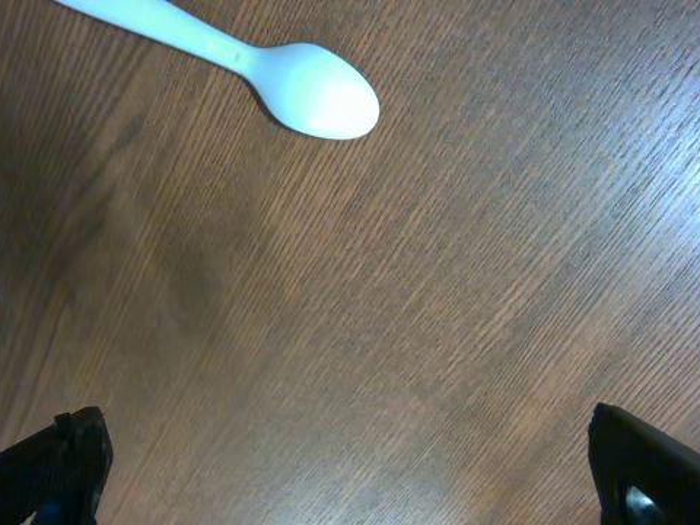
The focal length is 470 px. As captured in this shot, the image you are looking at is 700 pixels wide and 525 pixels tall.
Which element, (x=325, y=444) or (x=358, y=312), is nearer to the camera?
(x=358, y=312)

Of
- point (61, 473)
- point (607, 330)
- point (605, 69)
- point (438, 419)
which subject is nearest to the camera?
point (61, 473)

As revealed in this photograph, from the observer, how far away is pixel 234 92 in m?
0.20

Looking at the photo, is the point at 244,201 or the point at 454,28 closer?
the point at 454,28

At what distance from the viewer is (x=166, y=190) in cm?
21.7

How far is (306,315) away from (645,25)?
183mm

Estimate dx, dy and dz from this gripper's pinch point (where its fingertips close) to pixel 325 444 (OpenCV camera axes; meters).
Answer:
(-0.010, 0.061, 0.155)

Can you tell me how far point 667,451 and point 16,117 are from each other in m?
0.27

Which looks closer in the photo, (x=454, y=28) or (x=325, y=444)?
(x=454, y=28)

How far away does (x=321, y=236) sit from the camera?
21.7 cm

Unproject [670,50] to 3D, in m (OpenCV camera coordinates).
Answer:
(0.122, -0.081, 0.183)

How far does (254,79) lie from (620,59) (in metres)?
0.14

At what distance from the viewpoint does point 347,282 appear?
0.22 metres

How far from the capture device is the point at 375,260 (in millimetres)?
218

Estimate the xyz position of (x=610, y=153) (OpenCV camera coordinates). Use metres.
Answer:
(0.106, -0.045, 0.195)

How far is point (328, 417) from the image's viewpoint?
245 mm

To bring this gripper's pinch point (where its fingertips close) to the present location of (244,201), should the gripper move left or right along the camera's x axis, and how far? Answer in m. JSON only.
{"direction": "left", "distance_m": 0.046}

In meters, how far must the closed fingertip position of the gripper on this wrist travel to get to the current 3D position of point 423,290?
0.13

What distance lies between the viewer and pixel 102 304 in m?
0.24

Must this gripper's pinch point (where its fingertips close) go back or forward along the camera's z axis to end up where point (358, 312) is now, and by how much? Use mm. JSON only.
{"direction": "forward", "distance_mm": 131}

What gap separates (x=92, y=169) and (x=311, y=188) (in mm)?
104

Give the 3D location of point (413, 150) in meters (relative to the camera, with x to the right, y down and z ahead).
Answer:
(0.027, -0.047, 0.202)

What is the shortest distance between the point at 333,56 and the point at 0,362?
241mm

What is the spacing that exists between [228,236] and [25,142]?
10.5cm

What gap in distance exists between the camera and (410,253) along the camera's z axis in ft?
0.71

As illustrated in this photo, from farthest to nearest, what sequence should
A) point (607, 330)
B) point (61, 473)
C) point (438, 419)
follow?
point (438, 419) > point (607, 330) > point (61, 473)

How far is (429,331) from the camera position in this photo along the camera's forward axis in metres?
0.23
